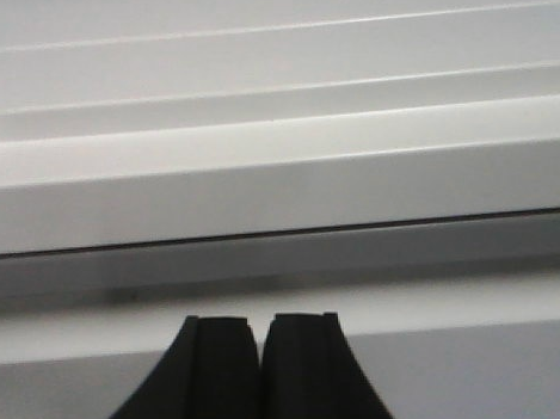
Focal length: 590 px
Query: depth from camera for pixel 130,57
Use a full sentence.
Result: The picture puts pixel 130,57 at a depth of 0.208 m.
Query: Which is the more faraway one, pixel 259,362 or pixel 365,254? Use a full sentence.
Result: From the camera's viewpoint, the farther of pixel 259,362 and pixel 365,254 is pixel 365,254.
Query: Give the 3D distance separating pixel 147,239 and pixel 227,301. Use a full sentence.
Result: Pixel 147,239 and pixel 227,301 sit about 0.046 m from each other.
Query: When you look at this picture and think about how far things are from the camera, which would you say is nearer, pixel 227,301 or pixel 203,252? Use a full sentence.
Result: Looking at pixel 227,301 and pixel 203,252, the camera sits closer to pixel 203,252.
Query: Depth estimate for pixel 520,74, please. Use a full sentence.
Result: The distance between the lens and pixel 520,74 is 0.182 m.
